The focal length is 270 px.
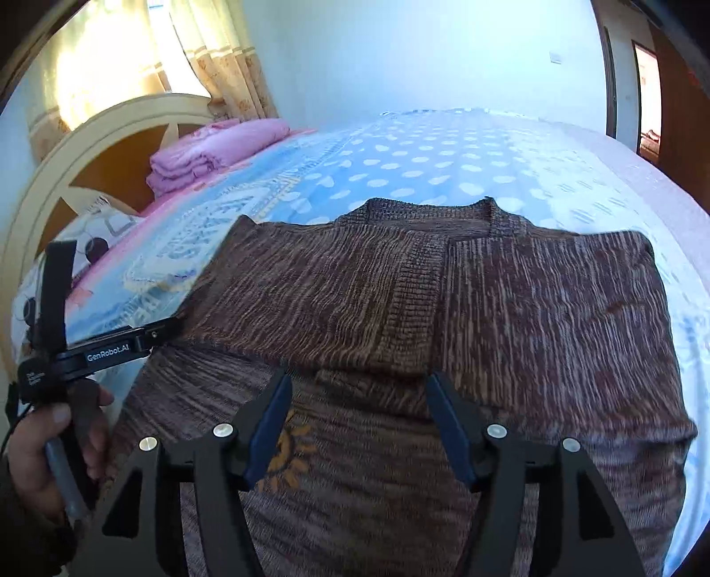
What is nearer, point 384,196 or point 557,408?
point 557,408

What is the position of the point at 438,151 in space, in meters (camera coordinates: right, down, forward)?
(0.146, -0.279, 0.424)

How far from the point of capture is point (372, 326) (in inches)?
6.33

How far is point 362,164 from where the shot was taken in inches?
17.29

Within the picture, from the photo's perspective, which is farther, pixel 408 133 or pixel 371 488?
pixel 408 133

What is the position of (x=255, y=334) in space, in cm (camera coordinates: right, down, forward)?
(-7.5, 2.1, 18.8)

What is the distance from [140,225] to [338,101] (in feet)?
6.225

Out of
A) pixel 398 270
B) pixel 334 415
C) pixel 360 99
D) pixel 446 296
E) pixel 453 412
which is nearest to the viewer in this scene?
pixel 453 412

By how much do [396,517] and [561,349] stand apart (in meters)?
0.118

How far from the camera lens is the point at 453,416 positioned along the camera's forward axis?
0.254 feet

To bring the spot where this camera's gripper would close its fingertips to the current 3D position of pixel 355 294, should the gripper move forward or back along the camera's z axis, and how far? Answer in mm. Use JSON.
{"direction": "forward", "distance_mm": 57}

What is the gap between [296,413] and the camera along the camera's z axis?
139 mm

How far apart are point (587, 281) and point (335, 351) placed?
0.177 metres

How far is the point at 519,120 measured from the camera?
665 mm

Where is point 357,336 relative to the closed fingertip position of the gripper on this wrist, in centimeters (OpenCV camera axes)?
(-0.1, -1.8, 3.0)

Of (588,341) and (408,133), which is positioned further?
(408,133)

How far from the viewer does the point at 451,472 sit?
3.78 inches

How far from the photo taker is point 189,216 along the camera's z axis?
48.1cm

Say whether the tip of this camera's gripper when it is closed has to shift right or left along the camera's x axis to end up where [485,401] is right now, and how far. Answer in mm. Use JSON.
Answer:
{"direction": "right", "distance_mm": 59}

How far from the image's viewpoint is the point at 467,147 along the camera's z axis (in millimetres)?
420

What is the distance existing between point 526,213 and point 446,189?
10.5 cm

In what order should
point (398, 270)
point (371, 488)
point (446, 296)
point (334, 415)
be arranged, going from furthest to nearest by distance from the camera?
1. point (398, 270)
2. point (446, 296)
3. point (334, 415)
4. point (371, 488)

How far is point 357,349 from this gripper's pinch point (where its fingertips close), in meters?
0.024

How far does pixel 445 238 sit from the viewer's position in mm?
209

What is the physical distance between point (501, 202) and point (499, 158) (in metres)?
0.185

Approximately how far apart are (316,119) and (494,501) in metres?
2.512

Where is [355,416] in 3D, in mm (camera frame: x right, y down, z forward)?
(-1, 56, 130)
